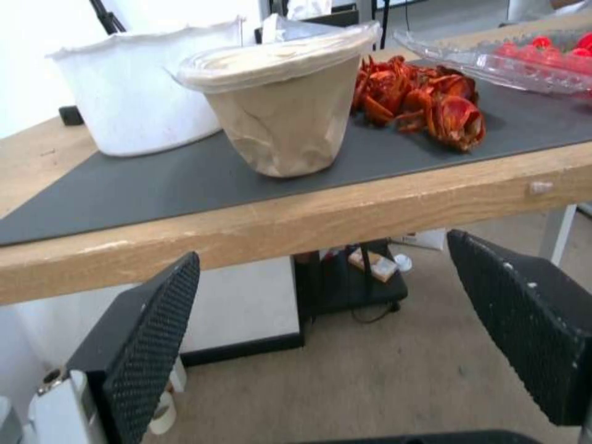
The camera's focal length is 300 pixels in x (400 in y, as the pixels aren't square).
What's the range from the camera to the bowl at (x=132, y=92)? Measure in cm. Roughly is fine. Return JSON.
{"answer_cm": 29}
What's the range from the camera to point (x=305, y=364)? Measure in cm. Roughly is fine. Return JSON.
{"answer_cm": 105}
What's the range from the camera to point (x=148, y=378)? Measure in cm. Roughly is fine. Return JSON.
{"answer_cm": 8}
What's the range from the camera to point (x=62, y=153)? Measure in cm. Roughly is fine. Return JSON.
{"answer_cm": 40}
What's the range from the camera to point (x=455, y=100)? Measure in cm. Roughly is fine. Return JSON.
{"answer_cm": 21}
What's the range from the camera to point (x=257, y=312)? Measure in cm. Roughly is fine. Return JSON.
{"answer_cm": 107}
